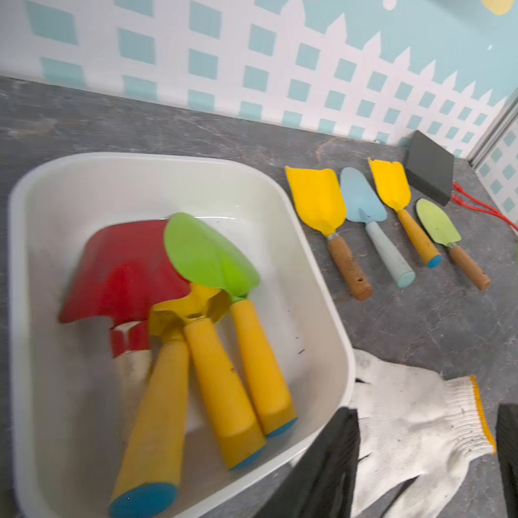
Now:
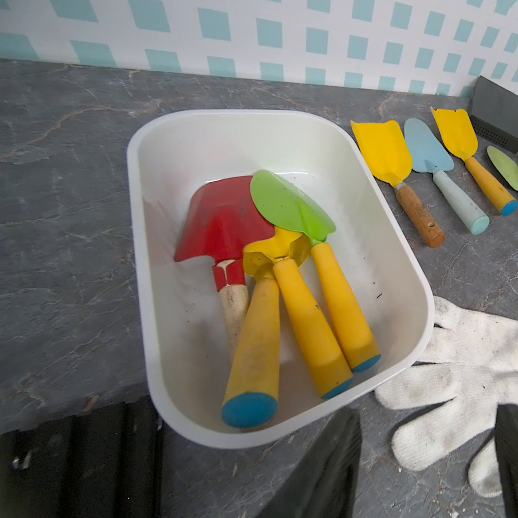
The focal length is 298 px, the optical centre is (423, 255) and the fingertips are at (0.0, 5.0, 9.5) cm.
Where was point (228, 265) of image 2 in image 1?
[130, 328]
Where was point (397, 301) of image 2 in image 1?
[318, 358]
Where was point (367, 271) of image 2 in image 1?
[291, 325]
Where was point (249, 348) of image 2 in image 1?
[149, 428]
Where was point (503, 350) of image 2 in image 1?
[420, 401]
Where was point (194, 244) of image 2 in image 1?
[88, 301]
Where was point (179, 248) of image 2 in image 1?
[67, 304]
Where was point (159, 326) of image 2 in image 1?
[36, 406]
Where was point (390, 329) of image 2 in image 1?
[310, 387]
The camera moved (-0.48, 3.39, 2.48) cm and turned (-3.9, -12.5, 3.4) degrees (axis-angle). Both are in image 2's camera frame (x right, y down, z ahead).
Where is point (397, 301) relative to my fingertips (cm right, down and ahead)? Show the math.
Match in image 1: (318, 358)
Lens distortion: small, but non-square pixels can throw off triangulation
Depth ≈ 24.1 cm
Right of the camera ≈ -2.2 cm
Down from the camera ≈ 3.5 cm
Offset = (right, down, depth) − fingertips = (-2.2, 3.5, 24.1) − (0.0, 5.0, 9.5) = (-2.2, -1.5, 14.6) cm
Between the fingers? no
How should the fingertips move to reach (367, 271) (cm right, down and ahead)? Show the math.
Match in image 1: (291, 325)
Lens distortion: small, but non-square pixels can throw off triangulation
Depth ≈ 27.3 cm
Right of the camera = (x − centre x) × depth / focal length = (367 − 423) × 27.3 / 298 = -5.1 cm
Down from the camera = (y − centre y) × depth / focal length = (271 − 255) × 27.3 / 298 = 1.5 cm
Offset = (right, down, depth) − fingertips = (-5.1, 1.5, 27.3) − (0.0, 5.0, 9.5) = (-5.1, -3.5, 17.8) cm
Between the fingers? no
